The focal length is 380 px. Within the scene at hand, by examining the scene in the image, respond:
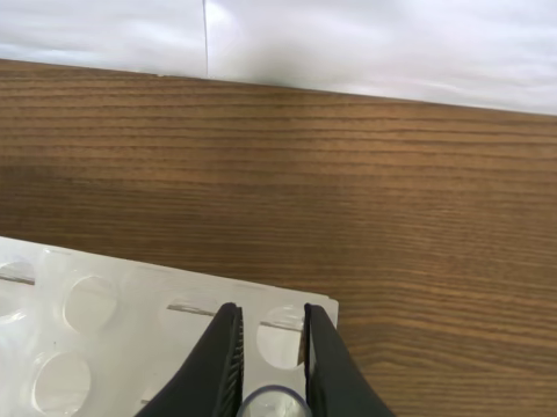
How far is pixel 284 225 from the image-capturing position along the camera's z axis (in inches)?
9.09

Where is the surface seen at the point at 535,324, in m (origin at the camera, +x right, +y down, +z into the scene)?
(0.152, 0.069, 0.223)

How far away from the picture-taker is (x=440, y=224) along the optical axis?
0.242 metres

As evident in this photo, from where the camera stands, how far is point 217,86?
10.46 inches

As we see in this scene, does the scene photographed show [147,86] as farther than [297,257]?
Yes

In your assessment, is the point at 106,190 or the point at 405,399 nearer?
the point at 405,399

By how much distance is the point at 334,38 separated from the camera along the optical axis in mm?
233

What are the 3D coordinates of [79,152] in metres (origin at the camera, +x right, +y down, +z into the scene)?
(-0.124, -0.035, 0.235)

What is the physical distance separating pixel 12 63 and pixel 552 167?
385 mm

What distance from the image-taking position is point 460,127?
27.4 cm

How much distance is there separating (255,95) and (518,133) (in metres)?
0.194

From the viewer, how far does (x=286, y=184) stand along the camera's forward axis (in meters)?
0.242

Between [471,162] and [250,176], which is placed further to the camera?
[471,162]

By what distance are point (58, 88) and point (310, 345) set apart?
10.07 inches

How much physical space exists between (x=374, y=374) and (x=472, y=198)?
134 millimetres

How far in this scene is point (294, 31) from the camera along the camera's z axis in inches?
9.01

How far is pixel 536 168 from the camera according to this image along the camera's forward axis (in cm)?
26.8

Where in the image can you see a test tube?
(274, 404)
